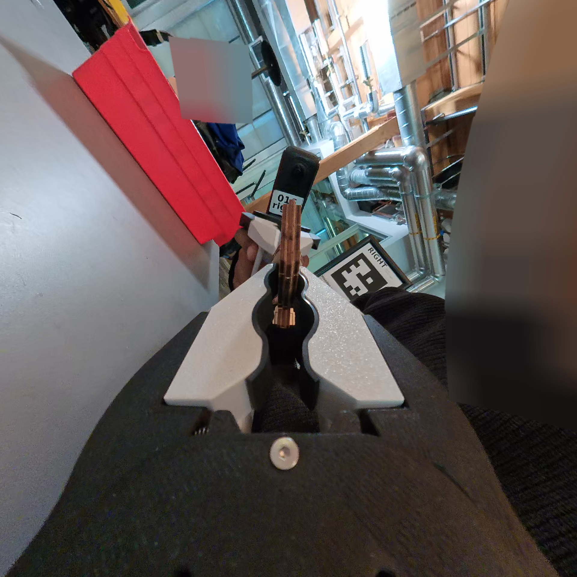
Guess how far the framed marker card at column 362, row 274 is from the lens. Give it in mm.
908

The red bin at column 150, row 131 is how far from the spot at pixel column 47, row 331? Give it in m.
0.354

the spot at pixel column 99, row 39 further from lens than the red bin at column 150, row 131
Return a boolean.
true

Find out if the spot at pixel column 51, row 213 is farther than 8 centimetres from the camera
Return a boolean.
true

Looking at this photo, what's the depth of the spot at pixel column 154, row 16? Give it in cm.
447.1

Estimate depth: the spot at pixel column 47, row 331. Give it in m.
0.108

